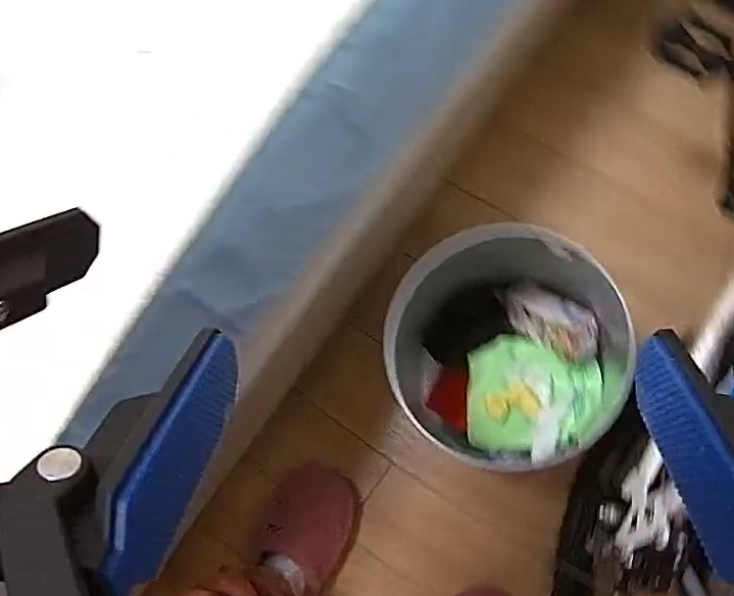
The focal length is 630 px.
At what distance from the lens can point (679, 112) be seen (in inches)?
32.56

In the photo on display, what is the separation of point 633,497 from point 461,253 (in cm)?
28.4

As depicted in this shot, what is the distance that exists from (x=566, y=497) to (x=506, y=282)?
0.291 m

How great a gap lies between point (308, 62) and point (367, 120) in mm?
102

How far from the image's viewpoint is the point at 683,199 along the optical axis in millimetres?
802

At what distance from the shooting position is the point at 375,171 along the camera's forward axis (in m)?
0.556

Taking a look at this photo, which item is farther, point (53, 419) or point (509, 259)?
point (509, 259)

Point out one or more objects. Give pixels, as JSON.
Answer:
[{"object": "bin", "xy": [409, 337]}]

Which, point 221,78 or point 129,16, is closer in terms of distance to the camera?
point 221,78

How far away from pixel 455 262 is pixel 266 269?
0.204 m

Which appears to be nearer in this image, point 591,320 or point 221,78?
point 221,78

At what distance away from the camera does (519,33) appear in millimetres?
657

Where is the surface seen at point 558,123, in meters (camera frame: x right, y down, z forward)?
(0.280, -0.251, 0.865)

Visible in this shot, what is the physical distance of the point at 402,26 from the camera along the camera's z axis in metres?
0.450

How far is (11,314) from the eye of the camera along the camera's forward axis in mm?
112

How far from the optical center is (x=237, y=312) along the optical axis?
1.633 feet

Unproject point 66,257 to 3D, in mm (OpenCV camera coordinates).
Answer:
(-70, -7, 135)

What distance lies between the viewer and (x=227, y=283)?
0.461m
